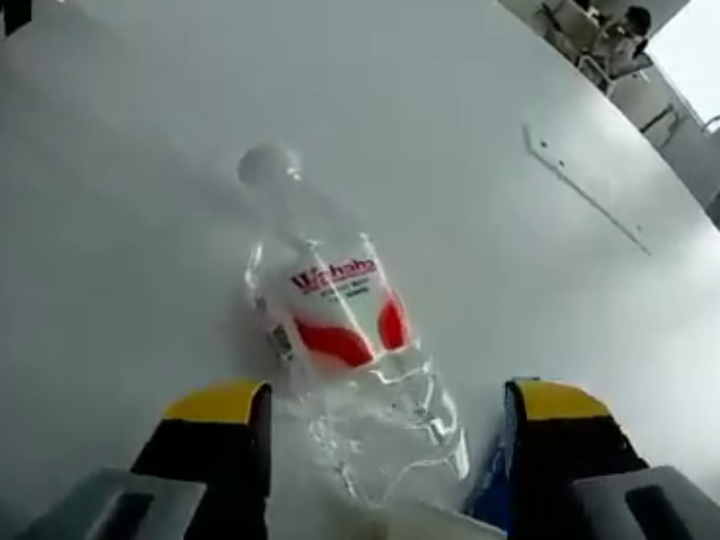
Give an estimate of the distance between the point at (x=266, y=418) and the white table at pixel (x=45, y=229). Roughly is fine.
~142 millimeters.
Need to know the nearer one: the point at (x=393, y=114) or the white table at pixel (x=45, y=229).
The white table at pixel (x=45, y=229).
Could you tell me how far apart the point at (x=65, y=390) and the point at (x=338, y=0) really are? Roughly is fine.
~433 millimeters.
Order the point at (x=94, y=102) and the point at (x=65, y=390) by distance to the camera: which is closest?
The point at (x=65, y=390).
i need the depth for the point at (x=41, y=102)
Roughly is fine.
~169 millimeters.
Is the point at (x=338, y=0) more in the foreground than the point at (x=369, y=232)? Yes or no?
No.
